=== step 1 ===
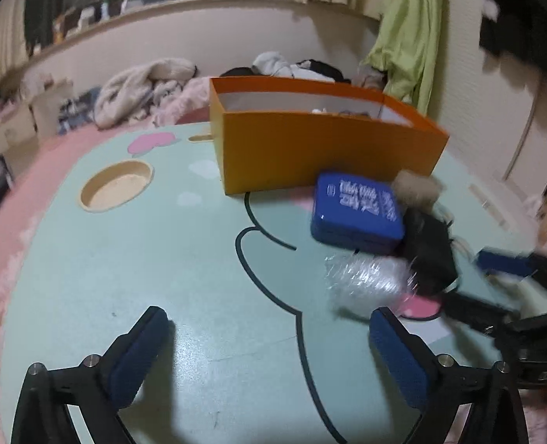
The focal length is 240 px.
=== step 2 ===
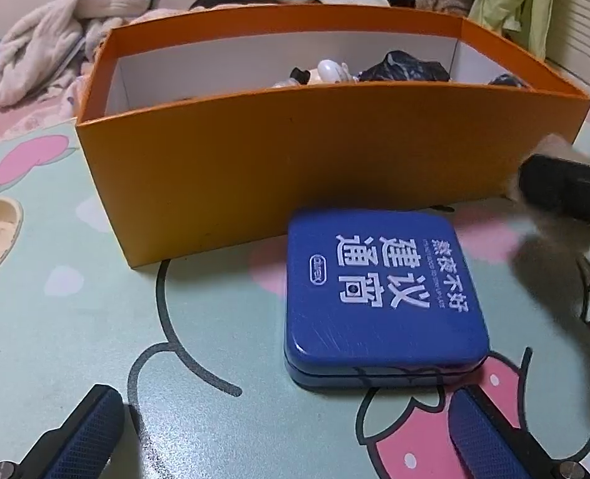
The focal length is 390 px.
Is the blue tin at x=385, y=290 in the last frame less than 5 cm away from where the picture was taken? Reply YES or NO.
NO
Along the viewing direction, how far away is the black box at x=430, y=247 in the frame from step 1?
12.6 cm
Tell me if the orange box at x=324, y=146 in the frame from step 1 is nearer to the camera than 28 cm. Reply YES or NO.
YES
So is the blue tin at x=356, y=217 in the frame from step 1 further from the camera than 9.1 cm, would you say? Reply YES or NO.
YES
